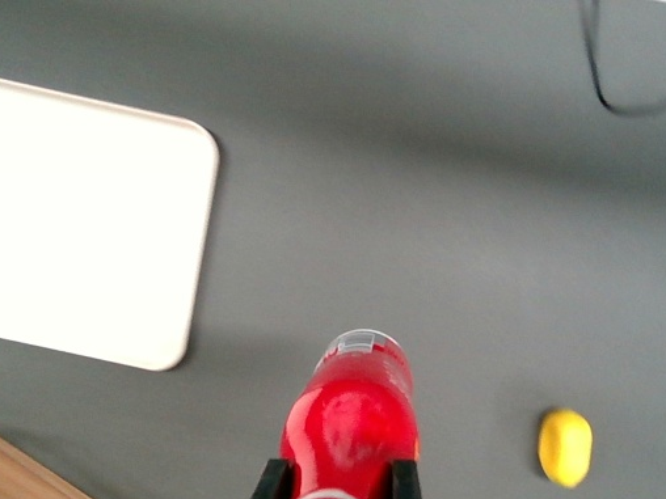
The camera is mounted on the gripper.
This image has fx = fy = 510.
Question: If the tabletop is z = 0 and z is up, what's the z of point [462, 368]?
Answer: Measured up from the tabletop, point [462, 368] is at 0.0 cm.

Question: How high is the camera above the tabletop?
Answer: The camera is 54.9 cm above the tabletop.

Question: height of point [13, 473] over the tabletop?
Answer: Measured up from the tabletop, point [13, 473] is at 3.2 cm.

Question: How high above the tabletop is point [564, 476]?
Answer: Point [564, 476] is 3.9 cm above the tabletop.

